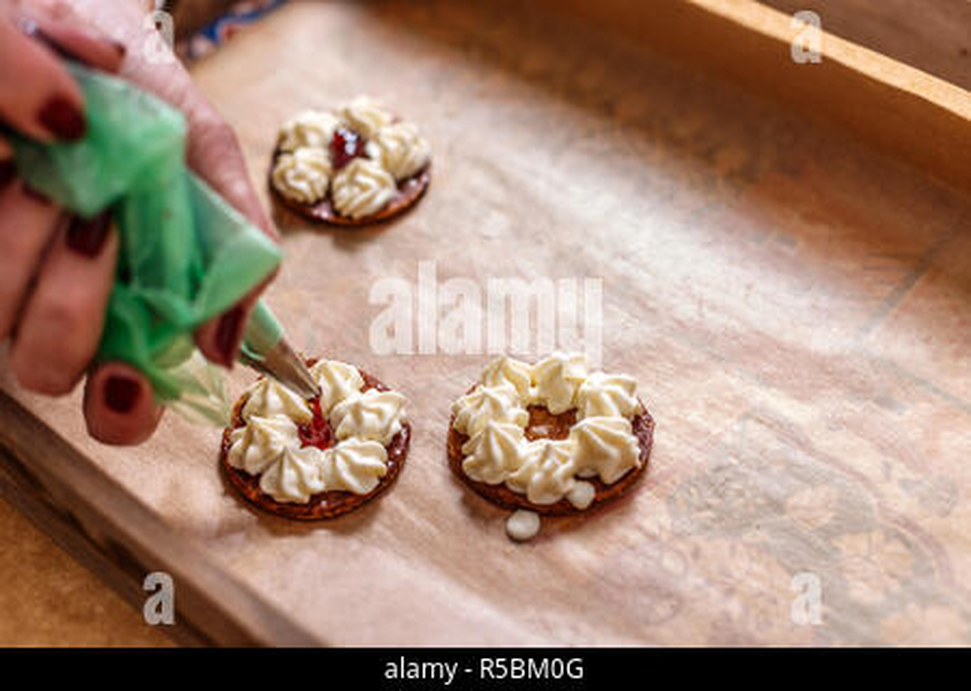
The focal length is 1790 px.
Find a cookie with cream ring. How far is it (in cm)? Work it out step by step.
Pixel: (549, 437)
Opposite edges: (447, 441), (652, 432)
Size in pixels = √((652 - 447)² + (441 - 432)²) = 205 px
Real size ≈ 5.5 cm
Depth = focal length × real size / size in pixels = 1790 × 5.5 / 205 = 48.0 cm
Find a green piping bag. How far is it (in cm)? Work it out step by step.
Pixel: (156, 232)
Opposite edges: (70, 63), (221, 383)
Size in pixels = √((221 - 70)² + (383 - 63)²) = 354 px
Real size ≈ 7.9 cm
Depth = focal length × real size / size in pixels = 1790 × 7.9 / 354 = 39.9 cm
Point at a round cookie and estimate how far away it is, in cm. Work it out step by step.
Pixel: (553, 432)
Opposite edges: (452, 469), (650, 452)
Size in pixels = √((650 - 452)² + (469 - 452)²) = 199 px
Real size ≈ 5.5 cm
Depth = focal length × real size / size in pixels = 1790 × 5.5 / 199 = 49.5 cm
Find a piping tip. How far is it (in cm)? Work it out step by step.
Pixel: (285, 370)
Opposite edges: (242, 355), (318, 389)
Size in pixels = √((318 - 242)² + (389 - 355)²) = 83 px
Real size ≈ 2.2 cm
Depth = focal length × real size / size in pixels = 1790 × 2.2 / 83 = 47.4 cm
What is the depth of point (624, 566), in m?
0.463
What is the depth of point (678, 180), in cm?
56.4
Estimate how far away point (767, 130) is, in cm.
57.1
